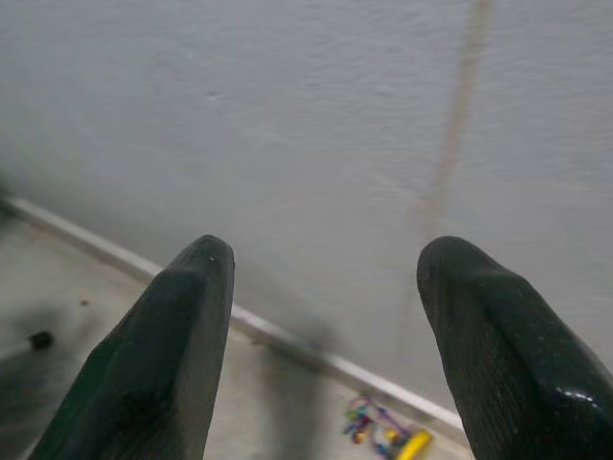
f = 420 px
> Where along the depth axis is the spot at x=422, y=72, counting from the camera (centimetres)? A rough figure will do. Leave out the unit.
20
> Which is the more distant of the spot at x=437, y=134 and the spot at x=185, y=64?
spot at x=185, y=64
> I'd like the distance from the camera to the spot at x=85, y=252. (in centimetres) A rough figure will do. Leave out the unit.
87
